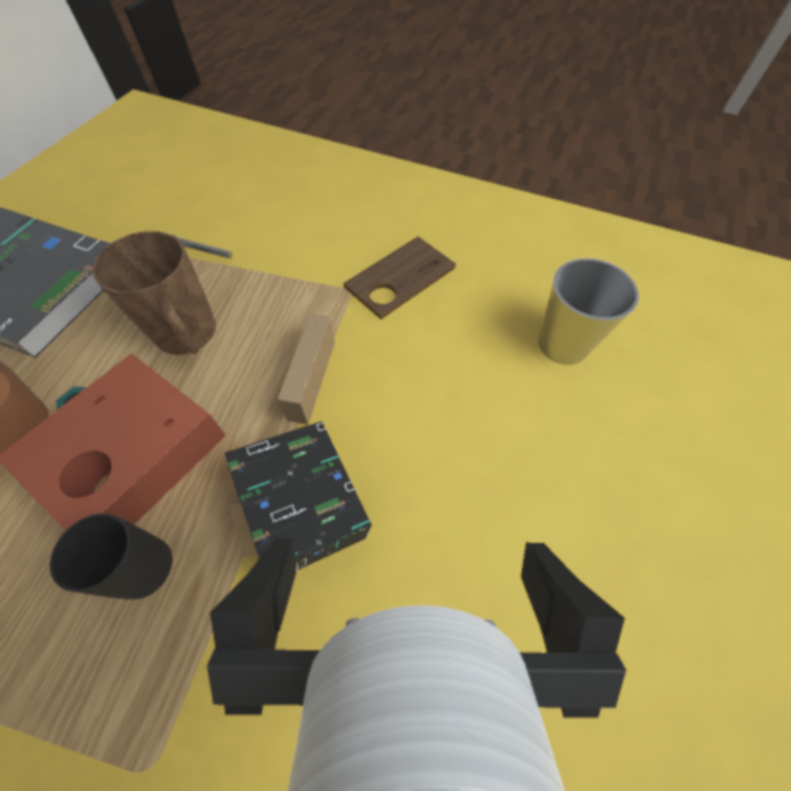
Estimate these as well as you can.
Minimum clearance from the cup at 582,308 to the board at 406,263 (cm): 12.5 cm
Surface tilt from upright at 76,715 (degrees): 90°
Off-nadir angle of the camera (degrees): 30°
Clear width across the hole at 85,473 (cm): 3.8 cm
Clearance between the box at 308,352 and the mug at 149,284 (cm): 9.1 cm
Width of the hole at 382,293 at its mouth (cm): 3.1 cm
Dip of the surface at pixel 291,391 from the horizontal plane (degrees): 0°
